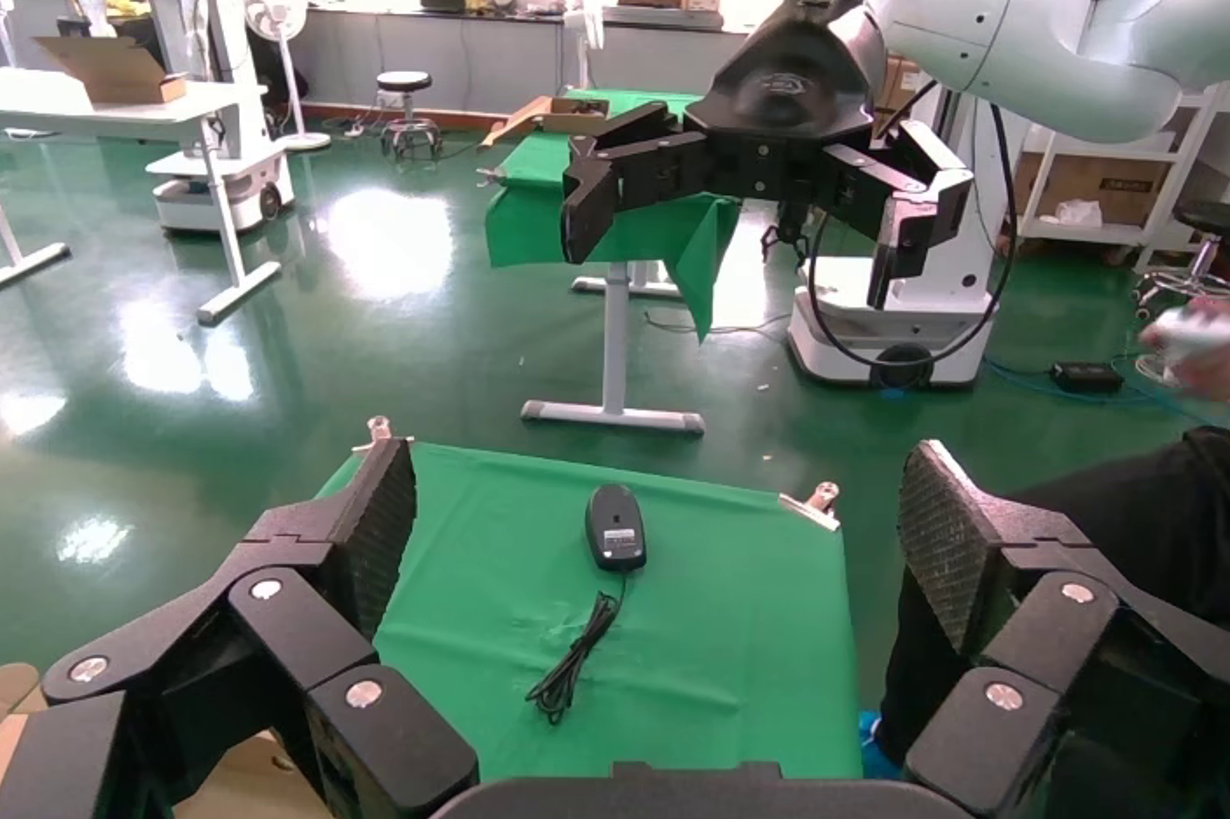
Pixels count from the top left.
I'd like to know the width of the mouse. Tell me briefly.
2.8 in wide.
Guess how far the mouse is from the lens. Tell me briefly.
About 37.2 in.
